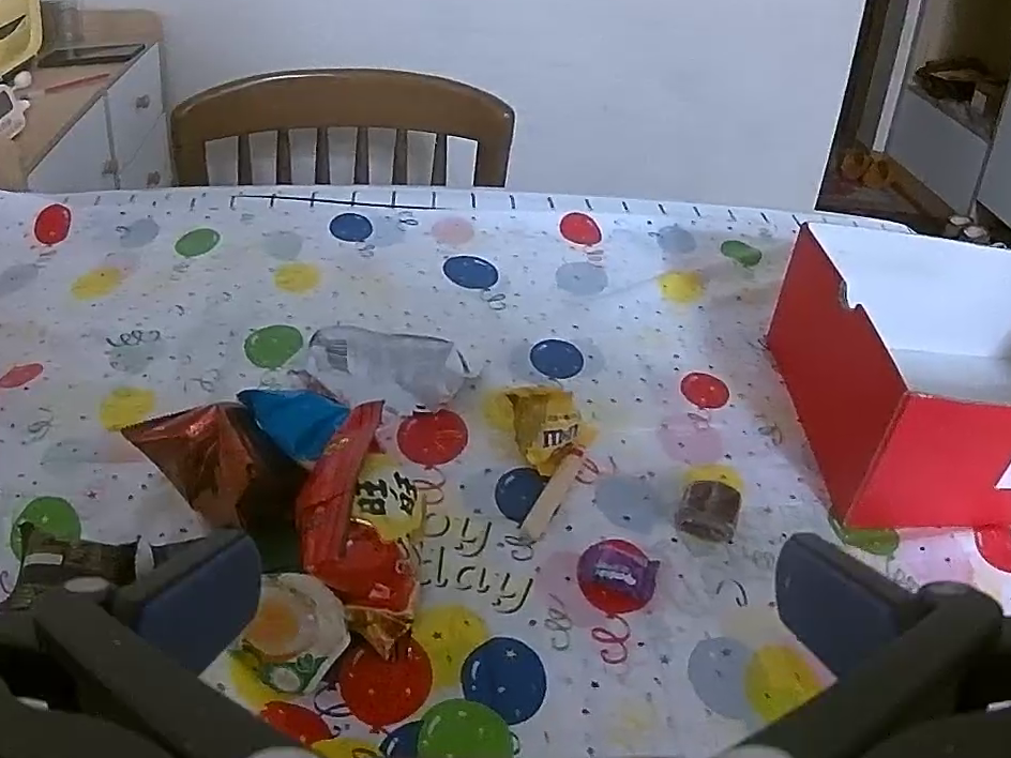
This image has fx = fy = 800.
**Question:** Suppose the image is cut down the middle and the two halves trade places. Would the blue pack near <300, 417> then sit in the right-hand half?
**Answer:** yes

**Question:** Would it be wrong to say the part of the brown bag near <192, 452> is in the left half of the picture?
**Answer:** no

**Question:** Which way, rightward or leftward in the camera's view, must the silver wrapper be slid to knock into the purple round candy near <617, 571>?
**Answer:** rightward

